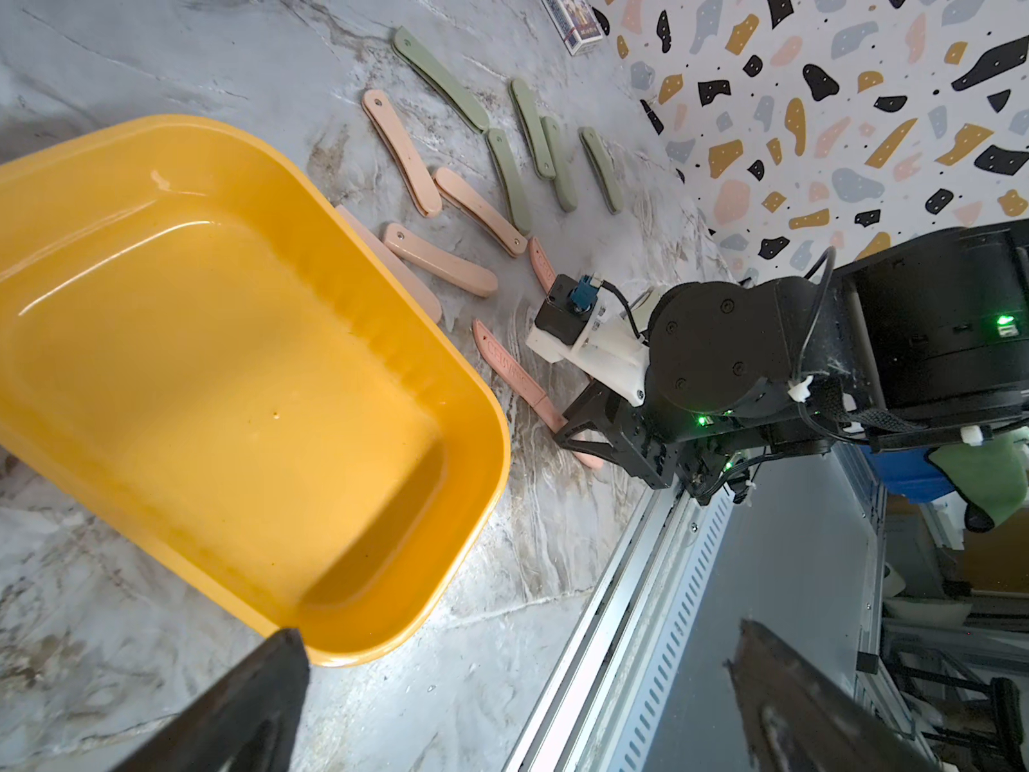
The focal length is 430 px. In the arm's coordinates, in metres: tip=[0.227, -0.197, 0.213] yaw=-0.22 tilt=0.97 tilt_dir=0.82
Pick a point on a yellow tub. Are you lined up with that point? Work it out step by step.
Yellow tub: pixel (160, 323)
Spot straight below the gripper: (314, 591)
Error right in the image ≈ -0.095 m
Error up in the image ≈ 0.126 m
Image right, in the arm's axes = (cos(yaw), sin(yaw)) = (cos(-0.22), sin(-0.22)) = (0.976, -0.218)
Image up, in the arm's axes = (-sin(yaw), cos(yaw)) = (0.218, 0.976)
Move = error right * image right + error up * image up = -0.095 * (0.976, -0.218) + 0.126 * (0.218, 0.976) = (-0.065, 0.144) m
New position = tip + move = (0.227, -0.197) + (-0.065, 0.144) = (0.162, -0.053) m
Distance to move = sqrt((-0.065)^2 + 0.144^2) = 0.158 m
Lined up (within 0.02 m)? 0.158 >= 0.02, so no
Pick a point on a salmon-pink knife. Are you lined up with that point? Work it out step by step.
Salmon-pink knife: pixel (507, 368)
Spot straight below the gripper: (314, 591)
Error right in the image ≈ 0.128 m
Error up in the image ≈ 0.157 m
Image right, in the arm's axes = (cos(yaw), sin(yaw)) = (cos(-0.22), sin(-0.22)) = (0.976, -0.218)
Image up, in the arm's axes = (-sin(yaw), cos(yaw)) = (0.218, 0.976)
Move = error right * image right + error up * image up = 0.128 * (0.976, -0.218) + 0.157 * (0.218, 0.976) = (0.159, 0.125) m
New position = tip + move = (0.227, -0.197) + (0.159, 0.125) = (0.386, -0.072) m
Distance to move = sqrt(0.159^2 + 0.125^2) = 0.202 m
Lined up (within 0.02 m)? 0.202 >= 0.02, so no
